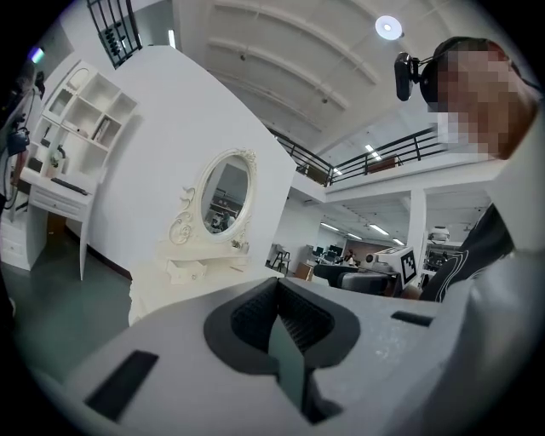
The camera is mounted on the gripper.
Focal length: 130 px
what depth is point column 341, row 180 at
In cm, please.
339.8 centimeters
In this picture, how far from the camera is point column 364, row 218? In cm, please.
434.8 centimeters
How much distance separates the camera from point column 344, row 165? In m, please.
3.660 meters
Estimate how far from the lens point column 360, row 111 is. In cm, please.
317.2 centimeters
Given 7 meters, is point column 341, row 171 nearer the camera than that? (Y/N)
Y
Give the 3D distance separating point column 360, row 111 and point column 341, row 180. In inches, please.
109.4 inches
